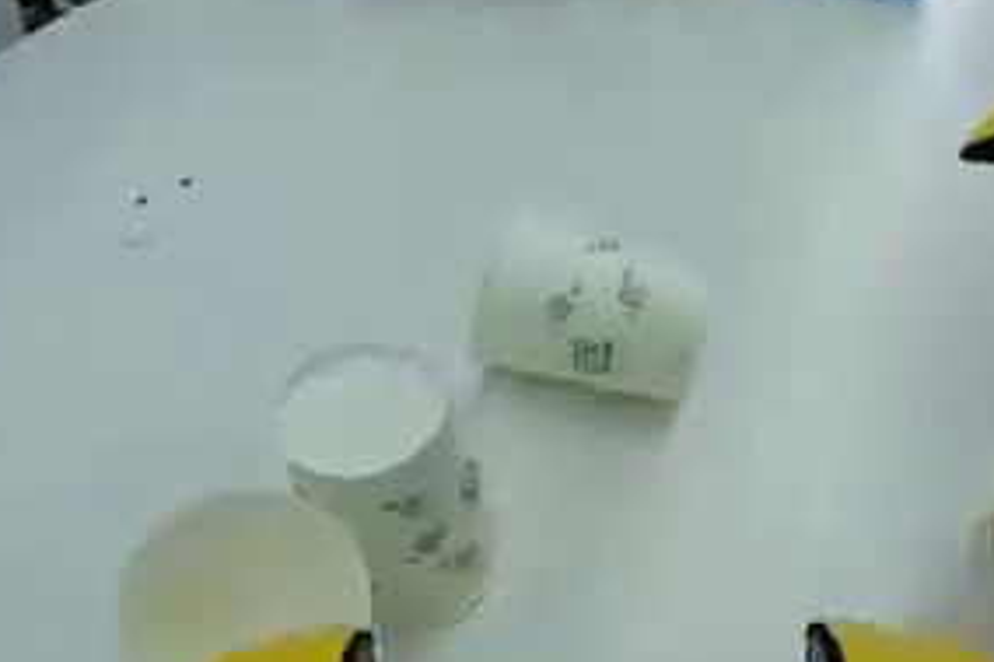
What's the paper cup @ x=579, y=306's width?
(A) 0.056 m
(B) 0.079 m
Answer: A
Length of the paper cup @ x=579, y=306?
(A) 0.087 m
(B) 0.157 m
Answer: A
